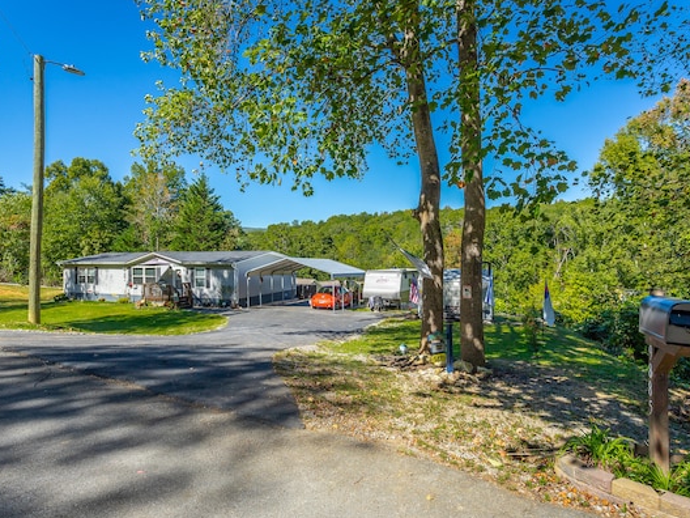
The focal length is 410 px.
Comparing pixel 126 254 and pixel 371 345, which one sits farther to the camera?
pixel 126 254

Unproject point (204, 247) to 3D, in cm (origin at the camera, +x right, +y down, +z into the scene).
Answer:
(-1473, -117, 4327)

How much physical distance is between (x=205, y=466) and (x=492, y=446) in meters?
2.62

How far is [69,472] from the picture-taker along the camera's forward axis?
10.3ft

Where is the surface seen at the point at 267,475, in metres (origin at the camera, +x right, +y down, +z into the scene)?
(-0.61, 1.70, 3.23)

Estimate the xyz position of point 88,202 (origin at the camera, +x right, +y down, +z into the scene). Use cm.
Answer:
(-2805, -621, 4508)

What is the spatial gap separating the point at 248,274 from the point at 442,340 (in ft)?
55.0

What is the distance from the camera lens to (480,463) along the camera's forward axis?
11.8ft

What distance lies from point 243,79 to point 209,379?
4672mm

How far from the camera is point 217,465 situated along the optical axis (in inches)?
133

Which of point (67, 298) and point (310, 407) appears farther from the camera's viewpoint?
point (67, 298)

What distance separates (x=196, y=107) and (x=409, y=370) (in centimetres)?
609

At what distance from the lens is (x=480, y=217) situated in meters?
6.71

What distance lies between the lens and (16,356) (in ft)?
20.3

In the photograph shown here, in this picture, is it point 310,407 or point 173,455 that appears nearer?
point 173,455

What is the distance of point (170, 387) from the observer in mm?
5139

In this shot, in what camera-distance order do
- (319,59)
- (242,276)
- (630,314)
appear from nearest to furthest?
1. (319,59)
2. (630,314)
3. (242,276)

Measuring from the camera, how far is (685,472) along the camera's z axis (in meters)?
3.00

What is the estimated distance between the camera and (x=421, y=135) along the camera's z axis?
24.5ft

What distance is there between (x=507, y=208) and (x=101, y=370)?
18.9ft

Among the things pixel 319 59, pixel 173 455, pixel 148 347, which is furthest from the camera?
pixel 148 347

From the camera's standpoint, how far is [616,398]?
20.7 feet

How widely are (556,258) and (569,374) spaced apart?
93.9ft
